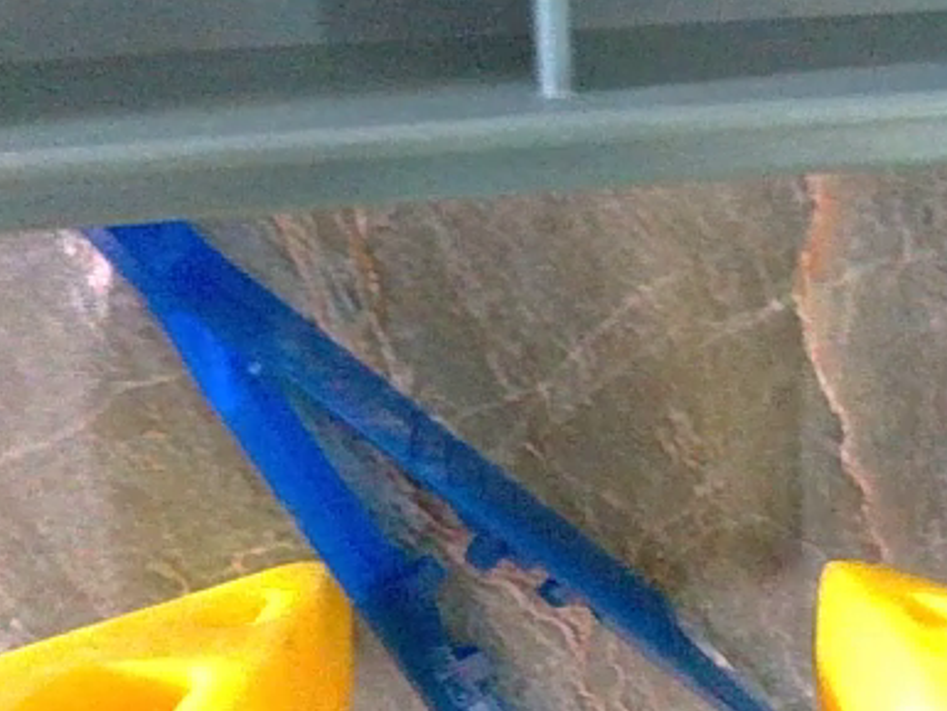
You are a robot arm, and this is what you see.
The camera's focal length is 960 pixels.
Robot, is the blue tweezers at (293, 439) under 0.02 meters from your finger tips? no
